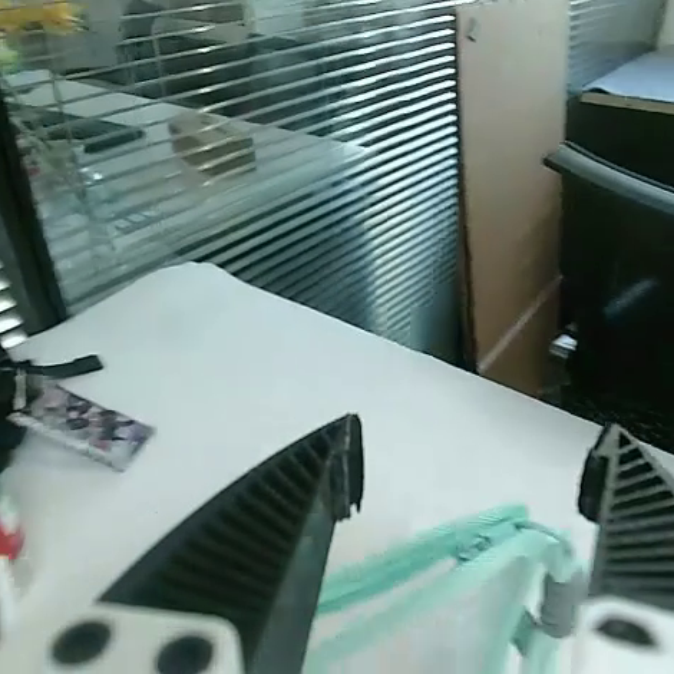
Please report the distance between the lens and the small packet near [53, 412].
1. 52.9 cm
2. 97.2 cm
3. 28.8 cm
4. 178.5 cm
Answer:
1
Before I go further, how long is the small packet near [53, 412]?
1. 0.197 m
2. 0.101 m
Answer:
2
